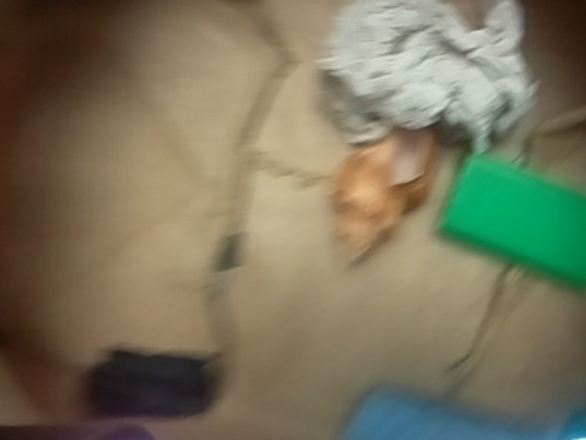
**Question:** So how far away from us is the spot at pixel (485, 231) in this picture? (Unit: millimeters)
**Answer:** 168 mm, roughly.

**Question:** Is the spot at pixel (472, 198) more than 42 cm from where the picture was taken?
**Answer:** no

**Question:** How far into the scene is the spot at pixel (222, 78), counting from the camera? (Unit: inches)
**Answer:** I'd say 8.0 in.

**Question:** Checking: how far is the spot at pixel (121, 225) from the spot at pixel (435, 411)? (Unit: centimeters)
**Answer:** About 14.5 cm.

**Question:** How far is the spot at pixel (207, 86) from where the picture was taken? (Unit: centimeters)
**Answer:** Close to 20.3 cm.

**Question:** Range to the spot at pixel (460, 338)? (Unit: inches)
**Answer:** 7.3 in or so.

